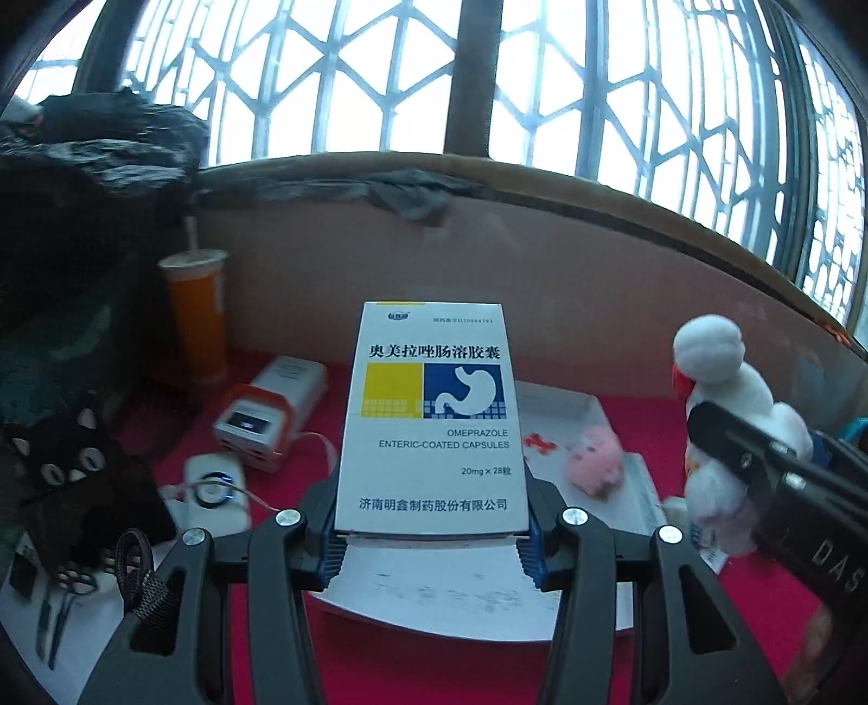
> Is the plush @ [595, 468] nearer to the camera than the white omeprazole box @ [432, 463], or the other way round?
The white omeprazole box.
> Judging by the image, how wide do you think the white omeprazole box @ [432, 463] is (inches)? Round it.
2 inches.
